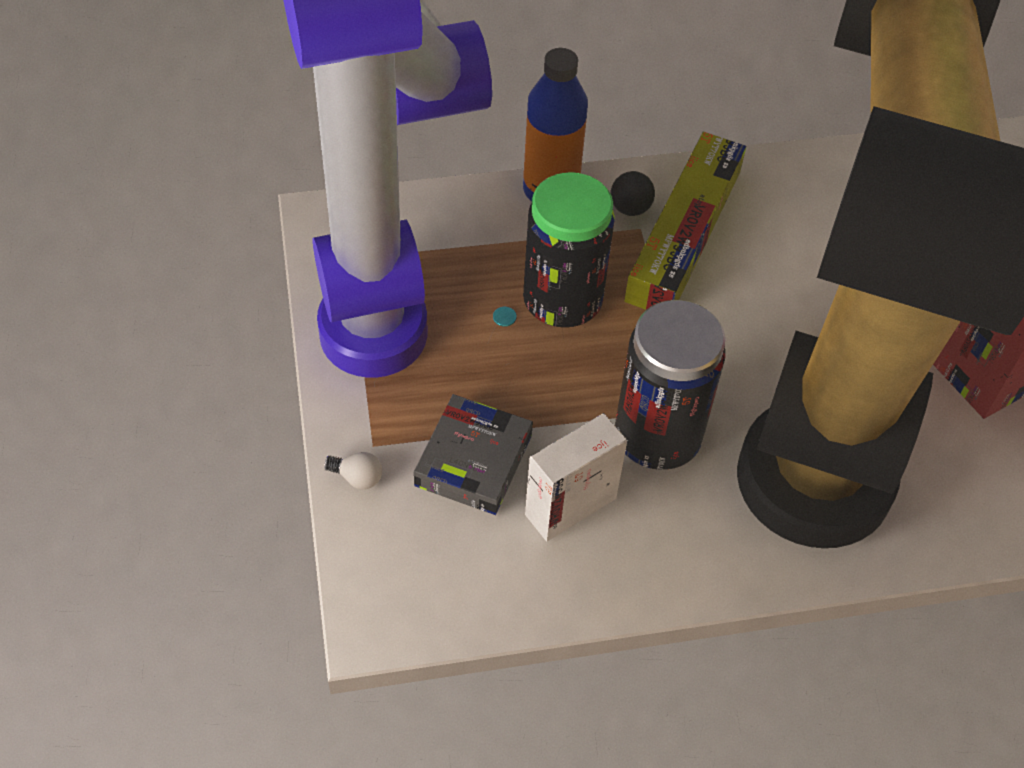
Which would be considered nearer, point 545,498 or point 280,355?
point 545,498

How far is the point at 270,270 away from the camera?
6.990 ft

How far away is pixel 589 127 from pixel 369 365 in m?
1.224

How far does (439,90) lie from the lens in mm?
1109

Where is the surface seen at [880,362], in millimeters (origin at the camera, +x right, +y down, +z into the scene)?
(235, -14, 881)

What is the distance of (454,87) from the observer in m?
1.130

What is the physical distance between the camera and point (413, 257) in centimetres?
114.2

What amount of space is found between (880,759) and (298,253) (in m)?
0.982

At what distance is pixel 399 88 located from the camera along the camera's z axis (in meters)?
1.086

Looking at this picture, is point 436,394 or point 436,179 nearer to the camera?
point 436,394

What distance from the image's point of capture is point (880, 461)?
104.2 centimetres

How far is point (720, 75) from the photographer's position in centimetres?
240.7

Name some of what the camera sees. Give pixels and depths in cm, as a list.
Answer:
- bottle (555,121): 124.7 cm

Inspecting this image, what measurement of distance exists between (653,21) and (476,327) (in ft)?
4.565

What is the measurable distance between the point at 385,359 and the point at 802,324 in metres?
0.386

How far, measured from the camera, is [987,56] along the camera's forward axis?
96.72 inches

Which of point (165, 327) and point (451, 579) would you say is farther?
point (165, 327)

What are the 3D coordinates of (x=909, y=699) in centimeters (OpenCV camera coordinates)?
(50.9, 40.4, 176.9)
